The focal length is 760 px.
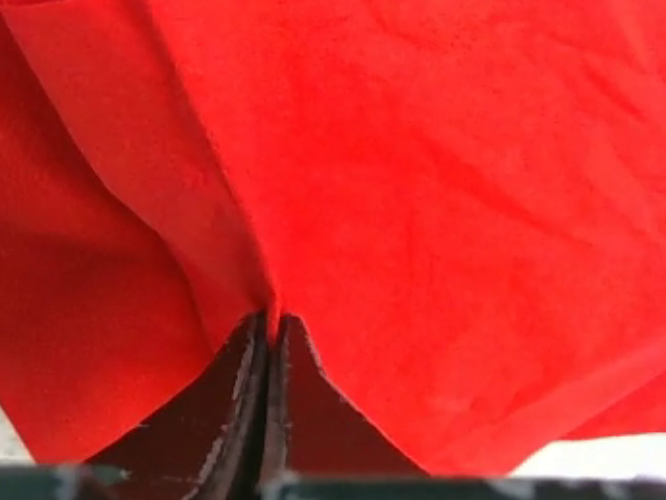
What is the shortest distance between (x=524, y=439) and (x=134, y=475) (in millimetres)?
162

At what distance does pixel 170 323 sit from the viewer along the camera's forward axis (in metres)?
0.177

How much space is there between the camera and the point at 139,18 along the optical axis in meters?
0.123

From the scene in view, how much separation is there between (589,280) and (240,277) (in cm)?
8.8

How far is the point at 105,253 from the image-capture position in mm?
161

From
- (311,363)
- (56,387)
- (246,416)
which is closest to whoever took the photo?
(246,416)

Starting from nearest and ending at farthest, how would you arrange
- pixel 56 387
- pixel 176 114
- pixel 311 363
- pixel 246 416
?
1. pixel 246 416
2. pixel 311 363
3. pixel 176 114
4. pixel 56 387

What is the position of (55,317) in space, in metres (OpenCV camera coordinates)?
(-0.060, 0.014, 0.160)

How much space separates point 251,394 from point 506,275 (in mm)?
97

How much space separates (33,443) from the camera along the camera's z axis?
17.0 centimetres

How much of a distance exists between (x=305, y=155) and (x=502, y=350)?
74 millimetres

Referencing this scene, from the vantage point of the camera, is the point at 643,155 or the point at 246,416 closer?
the point at 246,416

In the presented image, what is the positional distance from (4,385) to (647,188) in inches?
5.92

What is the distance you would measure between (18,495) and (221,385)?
0.071 metres

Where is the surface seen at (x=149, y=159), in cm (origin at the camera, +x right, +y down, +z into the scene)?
(-3.4, -1.7, 13.9)

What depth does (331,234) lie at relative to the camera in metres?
0.167

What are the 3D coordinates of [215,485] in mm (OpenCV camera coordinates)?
(-11, 22, 71)

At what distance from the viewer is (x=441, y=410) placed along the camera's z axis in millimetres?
196

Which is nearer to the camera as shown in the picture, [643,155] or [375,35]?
[375,35]

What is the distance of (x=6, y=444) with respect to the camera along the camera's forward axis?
0.167 m

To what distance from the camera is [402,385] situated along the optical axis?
190mm

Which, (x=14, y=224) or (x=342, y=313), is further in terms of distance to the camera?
(x=342, y=313)

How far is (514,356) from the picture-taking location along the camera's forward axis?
193 millimetres
